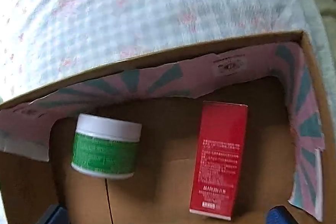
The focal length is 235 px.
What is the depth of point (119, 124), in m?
0.211
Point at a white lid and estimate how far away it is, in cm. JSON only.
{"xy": [109, 127], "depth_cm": 20.9}
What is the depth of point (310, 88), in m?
0.140
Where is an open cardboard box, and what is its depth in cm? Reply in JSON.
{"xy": [314, 94], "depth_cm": 13.4}
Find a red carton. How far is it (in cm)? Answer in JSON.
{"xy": [220, 161], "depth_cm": 20.2}
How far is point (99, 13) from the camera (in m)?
0.281
